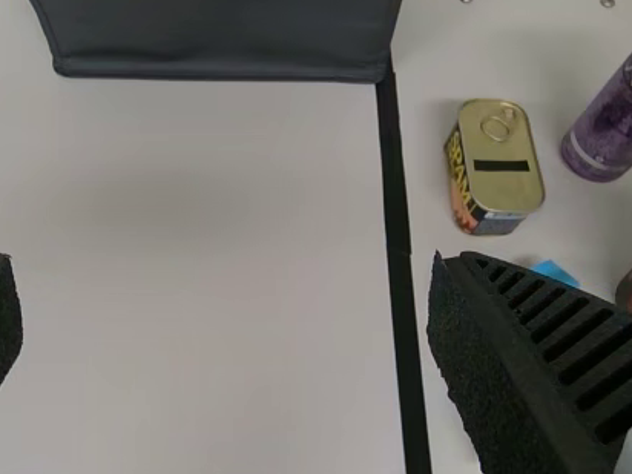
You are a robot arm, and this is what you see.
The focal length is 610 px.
### Of the surface at (391, 172) and the surface at (612, 473), which lies nearer to the camera?
the surface at (612, 473)

### I'm checking: the rounded rectangular tin @ (494, 166) further than 0.2 m from the camera? Write 1 for yes and 0 for no.
1

### The surface at (186, 85) vs the surface at (114, 356): is the first one farther from the camera? Write 1 for yes and 0 for no.
1

### What's the distance from my viewpoint to the surface at (186, 23)? I need it in m.
approximately 0.480 m

### Guess how far the surface at (355, 82) is from the lens. I need it in m.
approximately 0.546 m

### please estimate depth for the surface at (485, 74)
I need it in m.
approximately 0.566 m

